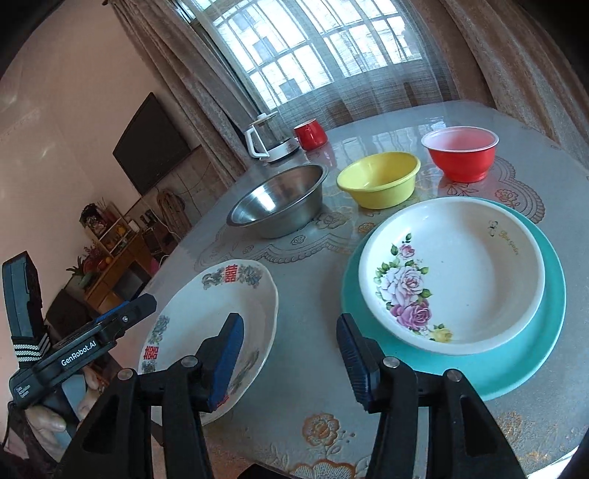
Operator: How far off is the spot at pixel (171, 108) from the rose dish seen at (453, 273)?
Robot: Around 1795mm
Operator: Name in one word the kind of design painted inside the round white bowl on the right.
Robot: Floral
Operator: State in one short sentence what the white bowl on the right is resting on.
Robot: The white bowl is resting on a round turquoise plate.
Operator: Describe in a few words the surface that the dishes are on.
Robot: A table with a grey patterned covering
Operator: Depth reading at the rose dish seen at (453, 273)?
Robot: Around 146mm
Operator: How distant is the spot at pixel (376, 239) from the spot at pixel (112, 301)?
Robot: Around 2905mm
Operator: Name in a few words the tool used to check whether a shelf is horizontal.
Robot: A spirit level
